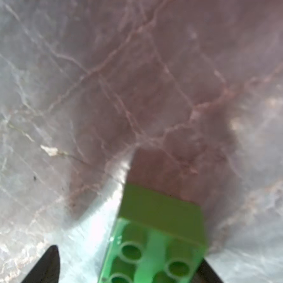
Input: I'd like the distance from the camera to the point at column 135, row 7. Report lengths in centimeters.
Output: Its depth is about 6.3 cm.
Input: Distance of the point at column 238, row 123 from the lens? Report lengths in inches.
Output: Close to 2.9 in.
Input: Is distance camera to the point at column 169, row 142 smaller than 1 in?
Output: no
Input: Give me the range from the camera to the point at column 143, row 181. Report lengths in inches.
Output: 3.4 in.
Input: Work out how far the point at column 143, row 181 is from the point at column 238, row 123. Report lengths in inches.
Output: Roughly 1.6 in.
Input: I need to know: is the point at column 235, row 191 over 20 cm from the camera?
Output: no
